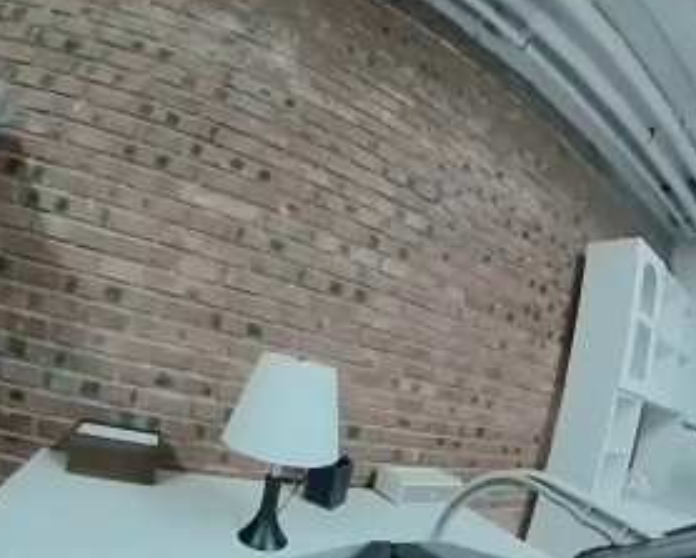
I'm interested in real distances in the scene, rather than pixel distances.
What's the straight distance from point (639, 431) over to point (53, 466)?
About 284 centimetres.

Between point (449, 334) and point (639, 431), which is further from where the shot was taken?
Point (639, 431).

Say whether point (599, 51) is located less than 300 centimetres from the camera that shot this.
Yes.

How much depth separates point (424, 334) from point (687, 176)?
About 51 centimetres.

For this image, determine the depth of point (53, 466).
About 67 centimetres.

